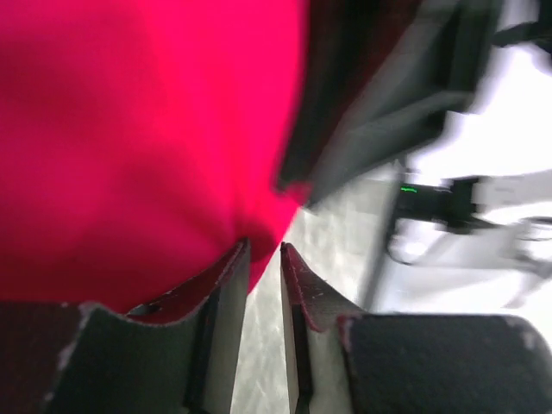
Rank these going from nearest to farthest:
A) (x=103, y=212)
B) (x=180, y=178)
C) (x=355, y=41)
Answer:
(x=103, y=212) < (x=180, y=178) < (x=355, y=41)

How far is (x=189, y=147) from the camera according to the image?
0.383 ft

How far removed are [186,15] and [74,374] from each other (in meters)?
0.107

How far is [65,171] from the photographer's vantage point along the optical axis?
0.284 ft

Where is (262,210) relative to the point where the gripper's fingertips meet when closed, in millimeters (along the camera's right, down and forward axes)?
(0, -17, 13)

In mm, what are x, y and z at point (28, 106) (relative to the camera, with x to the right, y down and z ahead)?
(-58, -24, 79)

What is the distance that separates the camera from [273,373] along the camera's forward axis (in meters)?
0.220

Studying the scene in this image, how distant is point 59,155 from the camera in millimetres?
85

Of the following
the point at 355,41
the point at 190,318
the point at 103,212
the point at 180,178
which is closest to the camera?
the point at 190,318

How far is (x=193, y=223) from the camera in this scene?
0.125m

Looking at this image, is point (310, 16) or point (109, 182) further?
point (310, 16)

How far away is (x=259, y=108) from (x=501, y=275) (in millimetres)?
1184

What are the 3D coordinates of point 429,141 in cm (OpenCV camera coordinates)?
(6.9, -3.0, 14.9)

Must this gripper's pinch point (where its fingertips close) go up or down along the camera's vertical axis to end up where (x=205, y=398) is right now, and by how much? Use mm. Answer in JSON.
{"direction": "down", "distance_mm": 29}

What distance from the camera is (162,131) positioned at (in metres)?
0.107

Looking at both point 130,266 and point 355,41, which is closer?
point 130,266

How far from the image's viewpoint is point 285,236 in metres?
0.206

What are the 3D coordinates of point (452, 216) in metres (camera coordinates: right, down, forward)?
(0.287, 0.011, 0.542)

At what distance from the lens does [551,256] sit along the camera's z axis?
3.105 ft

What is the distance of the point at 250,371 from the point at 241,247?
91 mm

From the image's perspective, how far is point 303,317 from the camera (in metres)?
0.072

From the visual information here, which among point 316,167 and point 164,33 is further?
point 316,167

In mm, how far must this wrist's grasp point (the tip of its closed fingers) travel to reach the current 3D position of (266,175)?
35

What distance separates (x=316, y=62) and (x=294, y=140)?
32 mm

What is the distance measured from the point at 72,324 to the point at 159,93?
0.278 feet

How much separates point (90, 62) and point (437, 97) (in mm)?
121

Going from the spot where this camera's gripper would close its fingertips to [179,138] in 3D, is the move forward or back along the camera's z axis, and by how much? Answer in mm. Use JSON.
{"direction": "back", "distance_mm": 36}
